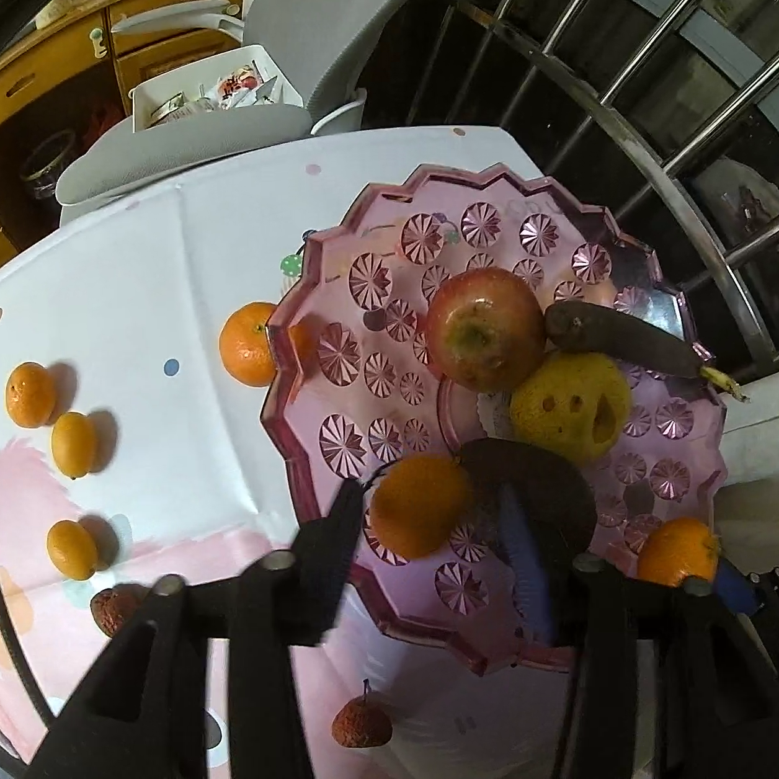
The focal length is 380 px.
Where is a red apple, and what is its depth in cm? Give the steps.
Location: (486, 329)
Endpoints: (479, 268), (490, 393)
Span in pixels = √((490 - 479)² + (393 - 268)²) = 125 px
Physical span ≈ 6.4 cm
Depth = focal length · physical span / span in pixels = 380 · 6.4 / 125 = 19.5 cm
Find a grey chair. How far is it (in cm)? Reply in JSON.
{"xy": [195, 140], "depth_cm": 21.1}
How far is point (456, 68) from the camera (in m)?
0.47
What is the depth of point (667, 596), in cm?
6.4
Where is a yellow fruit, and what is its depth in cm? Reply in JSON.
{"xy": [570, 404], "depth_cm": 18.2}
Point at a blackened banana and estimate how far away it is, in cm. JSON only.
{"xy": [623, 338], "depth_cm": 20.1}
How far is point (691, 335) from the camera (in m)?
0.22
